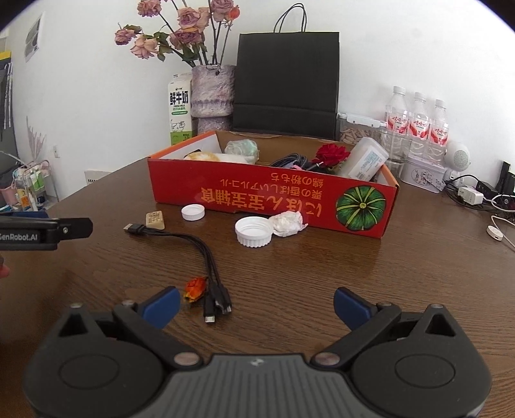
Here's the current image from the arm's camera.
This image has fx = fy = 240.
grip width for the red artificial flower seen at (x=330, y=154):
0.042 metres.
